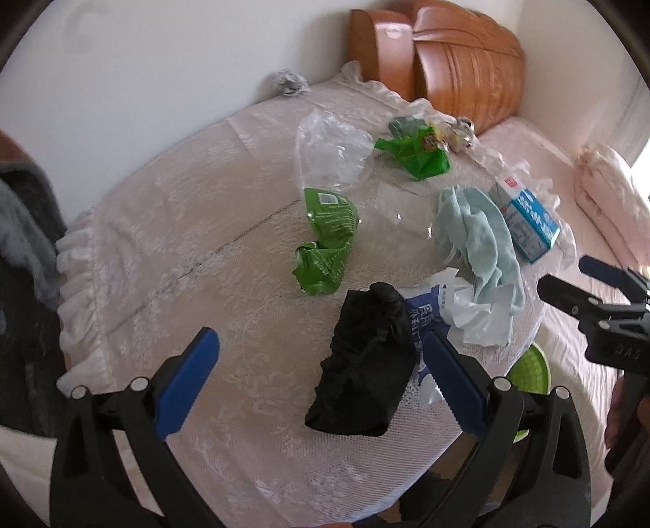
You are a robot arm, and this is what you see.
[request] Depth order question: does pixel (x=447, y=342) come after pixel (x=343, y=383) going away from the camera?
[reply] No.
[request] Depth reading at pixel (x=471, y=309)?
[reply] 161 mm.
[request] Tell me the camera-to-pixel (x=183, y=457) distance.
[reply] 155 mm.
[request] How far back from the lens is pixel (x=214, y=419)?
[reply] 176 mm.
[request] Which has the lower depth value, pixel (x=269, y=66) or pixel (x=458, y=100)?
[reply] Pixel (x=269, y=66).
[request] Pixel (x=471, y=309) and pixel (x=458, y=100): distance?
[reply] 743 mm.
